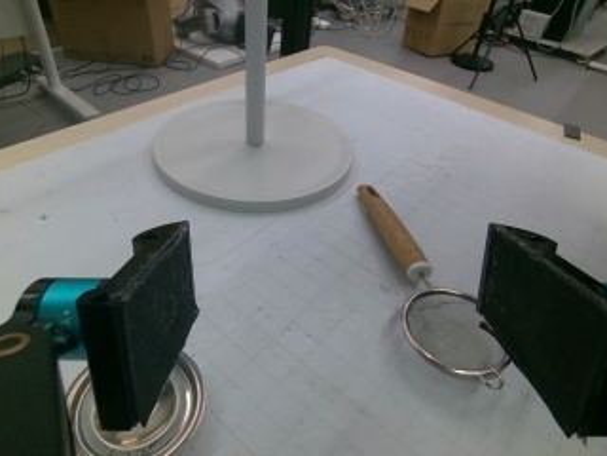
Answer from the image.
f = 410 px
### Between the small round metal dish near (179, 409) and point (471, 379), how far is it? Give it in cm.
16.8 centimeters

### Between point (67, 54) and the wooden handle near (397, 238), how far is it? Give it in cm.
241.6 centimeters

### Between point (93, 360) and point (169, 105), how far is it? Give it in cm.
50.8 centimeters

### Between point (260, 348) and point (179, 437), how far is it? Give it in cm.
7.2 centimeters

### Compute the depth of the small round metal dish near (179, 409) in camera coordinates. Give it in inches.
8.7 inches

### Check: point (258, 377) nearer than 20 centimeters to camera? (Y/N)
N

